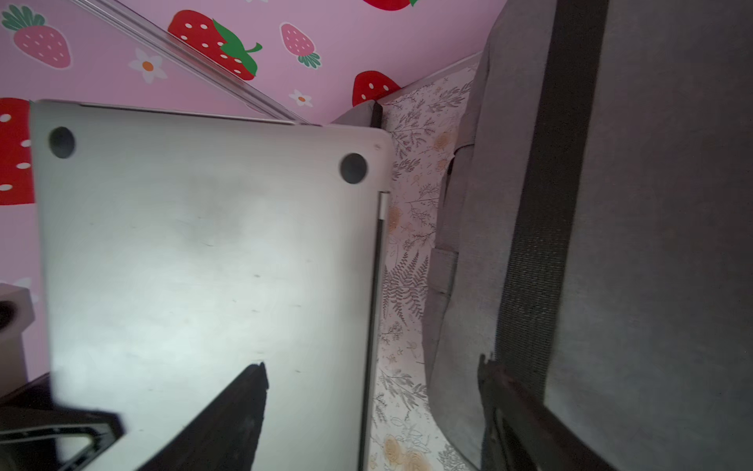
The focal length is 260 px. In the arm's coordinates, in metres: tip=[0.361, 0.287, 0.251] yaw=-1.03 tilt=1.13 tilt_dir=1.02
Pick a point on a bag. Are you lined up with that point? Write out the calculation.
Bag: pixel (652, 203)
Spot straight below the gripper: (510, 380)
Error right in the picture ≈ 0.100 m
Error up in the picture ≈ 0.085 m
Picture right, in the arm's axes = (cos(yaw), sin(yaw)) = (cos(-1.03), sin(-1.03)) = (0.515, -0.857)
Picture up, in the arm's axes = (-sin(yaw), cos(yaw)) = (0.857, 0.515)
Move = error right · picture right + error up · picture up = 0.100 · (0.515, -0.857) + 0.085 · (0.857, 0.515) = (0.124, -0.042) m
Target = tip + move = (0.361, 0.287) + (0.124, -0.042) = (0.485, 0.245) m
Distance to move = √(0.124² + (-0.042)²) = 0.131 m
Lined up (within 0.02 m)? 0.131 ≥ 0.02, so no
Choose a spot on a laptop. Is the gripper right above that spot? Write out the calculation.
Laptop: pixel (203, 244)
Spot straight below the gripper: (510, 380)
Error right in the picture ≈ -0.088 m
Error up in the picture ≈ 0.062 m
Picture right, in the arm's axes = (cos(yaw), sin(yaw)) = (cos(-1.03), sin(-1.03)) = (0.515, -0.857)
Picture up, in the arm's axes = (-sin(yaw), cos(yaw)) = (0.857, 0.515)
Move = error right · picture right + error up · picture up = -0.088 · (0.515, -0.857) + 0.062 · (0.857, 0.515) = (0.008, 0.107) m
Target = tip + move = (0.361, 0.287) + (0.008, 0.107) = (0.369, 0.394) m
Distance to move = √(0.008² + 0.107²) = 0.107 m
Lined up (within 0.02 m)? 0.107 ≥ 0.02, so no
